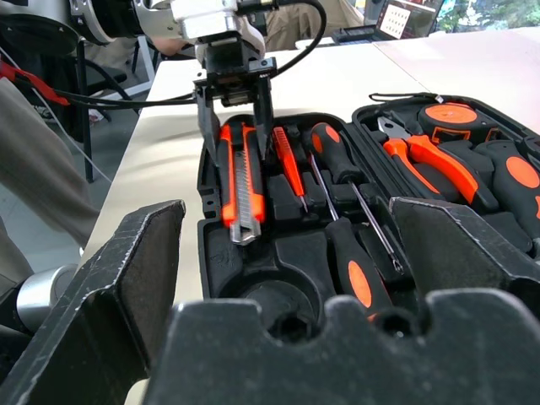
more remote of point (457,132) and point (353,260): point (457,132)
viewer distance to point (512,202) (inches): 9.0
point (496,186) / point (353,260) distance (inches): 5.1
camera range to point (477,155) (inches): 10.6
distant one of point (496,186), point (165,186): point (165,186)
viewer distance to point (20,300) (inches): 13.5
